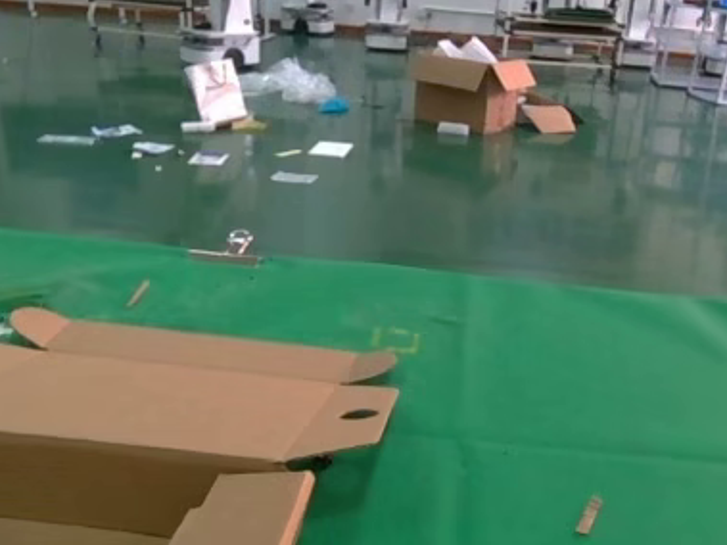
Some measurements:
point <530, 25> camera depth (meters) = 5.48
point <361, 277> camera depth (meters) = 0.74
point <595, 185> camera depth (meters) = 3.52
point <129, 532> camera depth (meters) = 0.42
